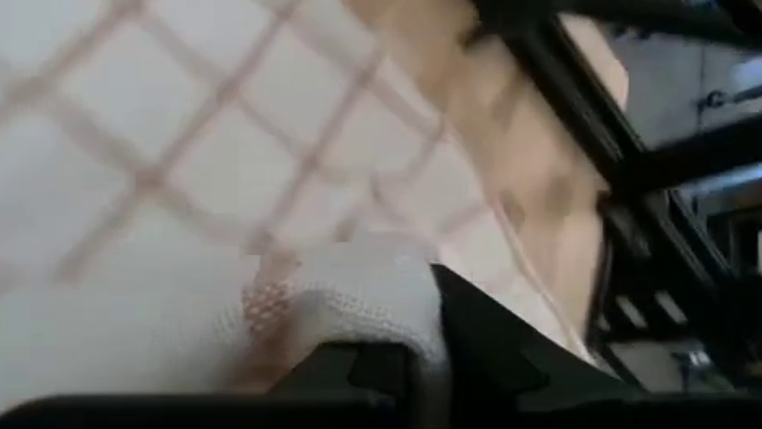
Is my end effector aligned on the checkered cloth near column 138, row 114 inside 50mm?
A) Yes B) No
B
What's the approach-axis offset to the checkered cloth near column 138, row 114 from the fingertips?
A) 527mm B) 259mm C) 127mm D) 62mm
C
